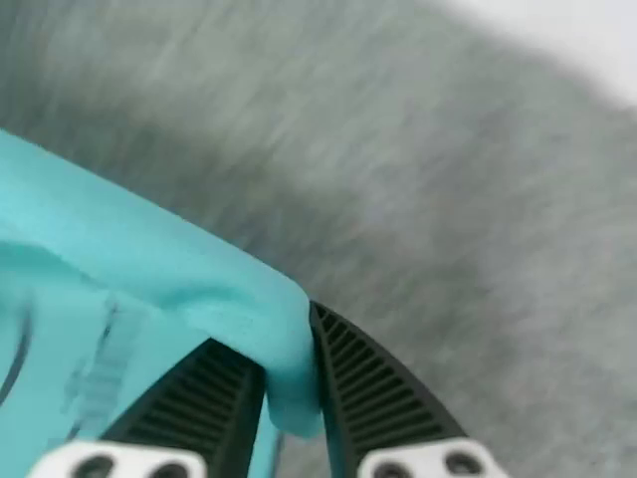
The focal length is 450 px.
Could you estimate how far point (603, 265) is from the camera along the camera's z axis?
22.7 centimetres

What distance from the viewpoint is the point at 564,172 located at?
230 mm

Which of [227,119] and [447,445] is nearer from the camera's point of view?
[447,445]

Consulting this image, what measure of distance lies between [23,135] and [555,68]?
0.250m

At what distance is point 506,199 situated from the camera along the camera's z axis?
0.717 ft

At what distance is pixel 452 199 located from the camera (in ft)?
0.695

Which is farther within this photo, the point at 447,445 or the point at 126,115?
the point at 126,115

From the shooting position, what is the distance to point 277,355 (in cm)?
10.8

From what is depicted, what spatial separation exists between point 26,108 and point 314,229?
0.122 m

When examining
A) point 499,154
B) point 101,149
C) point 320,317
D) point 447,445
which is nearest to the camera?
point 447,445

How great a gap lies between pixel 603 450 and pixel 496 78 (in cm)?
18.6

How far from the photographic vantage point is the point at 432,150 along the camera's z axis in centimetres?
21.3

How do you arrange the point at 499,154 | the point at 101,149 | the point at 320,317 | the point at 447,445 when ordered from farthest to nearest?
the point at 499,154 → the point at 101,149 → the point at 320,317 → the point at 447,445

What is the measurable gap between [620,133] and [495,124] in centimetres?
7.7

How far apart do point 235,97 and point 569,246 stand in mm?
175

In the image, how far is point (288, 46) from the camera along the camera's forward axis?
202mm

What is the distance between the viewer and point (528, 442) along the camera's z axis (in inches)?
7.92

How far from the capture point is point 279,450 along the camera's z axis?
0.177 m

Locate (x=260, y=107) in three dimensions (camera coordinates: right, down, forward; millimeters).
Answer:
(-29, -58, 196)

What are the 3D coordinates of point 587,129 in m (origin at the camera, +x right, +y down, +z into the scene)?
(0.137, -0.058, 0.237)

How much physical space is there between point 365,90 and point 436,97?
0.036 m

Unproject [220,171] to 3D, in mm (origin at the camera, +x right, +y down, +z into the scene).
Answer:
(-45, -28, 188)

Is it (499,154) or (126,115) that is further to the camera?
(499,154)
